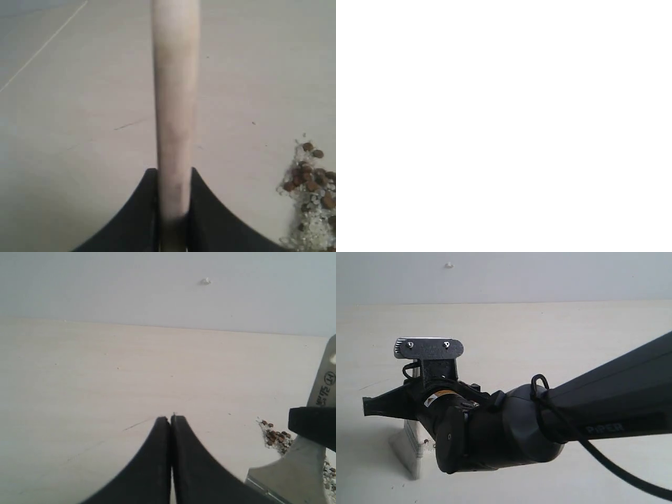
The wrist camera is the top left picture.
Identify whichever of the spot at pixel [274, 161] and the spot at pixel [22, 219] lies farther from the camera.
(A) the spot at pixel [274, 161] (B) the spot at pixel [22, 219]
B
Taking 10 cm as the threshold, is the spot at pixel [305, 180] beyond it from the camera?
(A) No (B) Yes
B
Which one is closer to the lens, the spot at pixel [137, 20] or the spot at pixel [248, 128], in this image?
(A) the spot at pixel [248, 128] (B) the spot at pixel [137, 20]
A
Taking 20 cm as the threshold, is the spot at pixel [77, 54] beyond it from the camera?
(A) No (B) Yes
B
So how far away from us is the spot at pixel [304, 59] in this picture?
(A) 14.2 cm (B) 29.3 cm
B
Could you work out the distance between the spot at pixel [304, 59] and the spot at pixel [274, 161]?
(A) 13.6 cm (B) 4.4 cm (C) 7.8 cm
A
